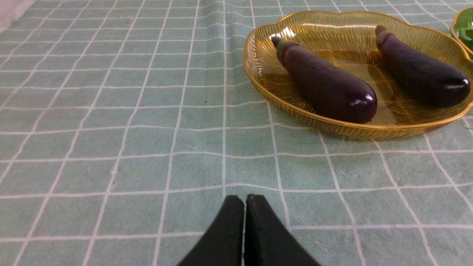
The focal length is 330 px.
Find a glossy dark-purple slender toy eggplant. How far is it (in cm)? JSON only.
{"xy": [339, 94], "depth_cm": 30.6}
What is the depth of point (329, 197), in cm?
26.4
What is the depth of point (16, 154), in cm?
29.4
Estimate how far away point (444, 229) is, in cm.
24.5
